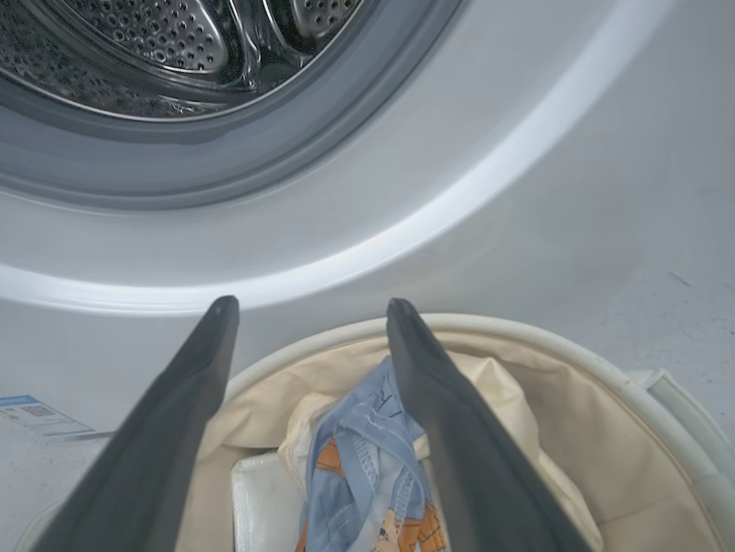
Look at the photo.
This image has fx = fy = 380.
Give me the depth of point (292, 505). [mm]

In this image, the depth of point (292, 505) is roughly 284 millimetres.

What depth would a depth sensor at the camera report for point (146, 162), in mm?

Point (146, 162) has a depth from the camera of 193 millimetres.

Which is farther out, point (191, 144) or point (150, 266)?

Between point (150, 266) and point (191, 144), the one that lies farther from the camera is point (150, 266).

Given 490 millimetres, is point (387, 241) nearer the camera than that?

yes

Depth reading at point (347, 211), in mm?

Seen from the camera, point (347, 211) lies at a depth of 237 millimetres.

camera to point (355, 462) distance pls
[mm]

The range from the camera to point (355, 462) is 205 millimetres.

